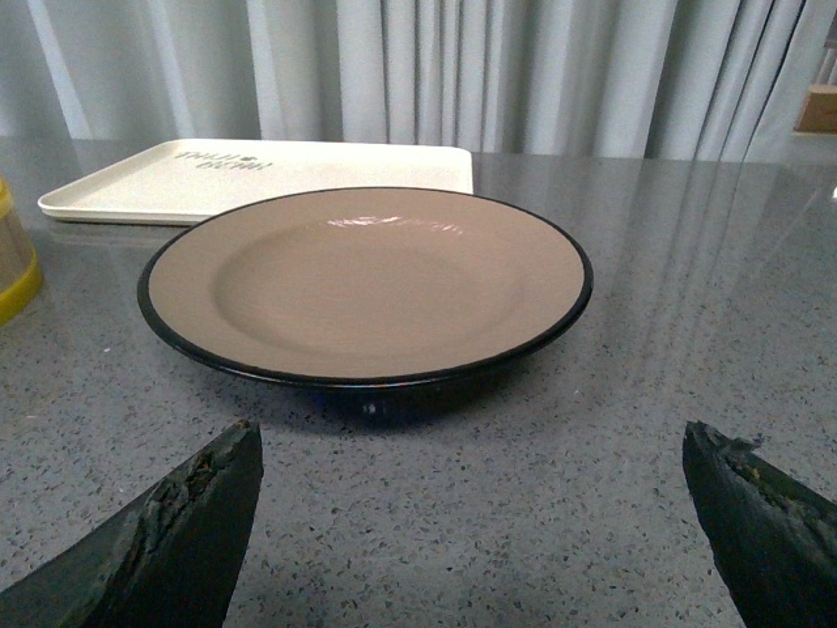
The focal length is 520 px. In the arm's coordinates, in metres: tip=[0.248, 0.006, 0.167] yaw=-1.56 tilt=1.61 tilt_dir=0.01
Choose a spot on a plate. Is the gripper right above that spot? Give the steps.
Plate: pixel (358, 287)
Where the gripper would land: below the image
Gap right in the image ≈ -0.046 m
Gap up in the image ≈ 0.203 m
Image right, in the arm's axes = (cos(yaw), sin(yaw)) = (cos(-1.56), sin(-1.56)) = (0.011, -1.000)
Image up, in the arm's axes = (-sin(yaw), cos(yaw)) = (1.000, 0.011)
Move = gap right × image right + gap up × image up = -0.046 × (0.011, -1.000) + 0.203 × (1.000, 0.011) = (0.202, 0.048) m
New position = tip + move = (0.248, 0.006) + (0.202, 0.048) = (0.450, 0.054) m
Distance to move = √(0.202² + 0.048²) = 0.208 m
Lined up (within 0.02 m)? 0.208 ≥ 0.02, so no
